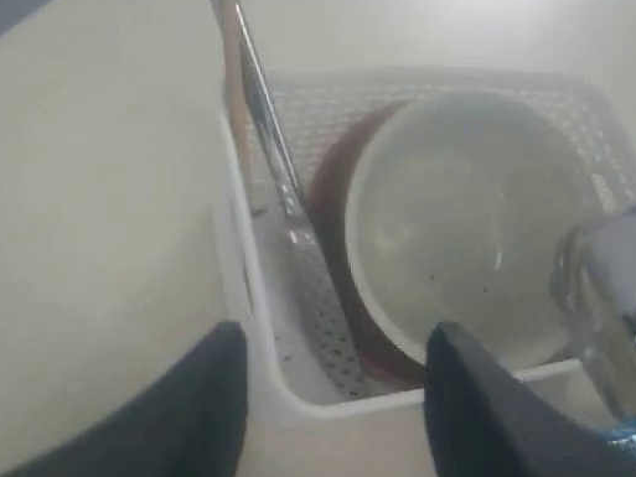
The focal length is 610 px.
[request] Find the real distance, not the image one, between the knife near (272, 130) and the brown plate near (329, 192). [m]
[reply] 0.036 m
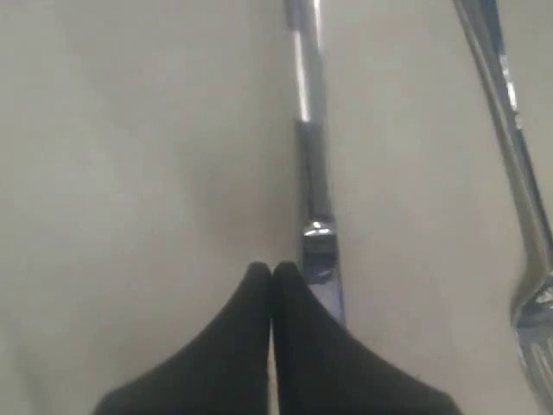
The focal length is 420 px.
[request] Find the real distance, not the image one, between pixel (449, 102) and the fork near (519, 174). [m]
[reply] 0.035 m
